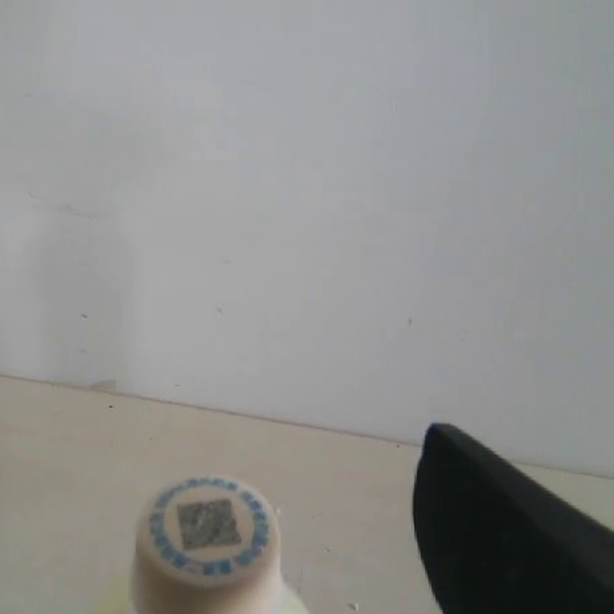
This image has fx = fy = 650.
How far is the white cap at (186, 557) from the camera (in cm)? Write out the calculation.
Actual size ≈ 2.8 cm
Edges: (135, 557), (279, 557)
Size in pixels = 279 - 135 = 144 px
Depth = focal length · actual size / size in pixels = 650 · 2.8 / 144 = 12.6 cm
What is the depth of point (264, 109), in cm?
37.4
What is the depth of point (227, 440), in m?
0.47
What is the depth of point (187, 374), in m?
0.48
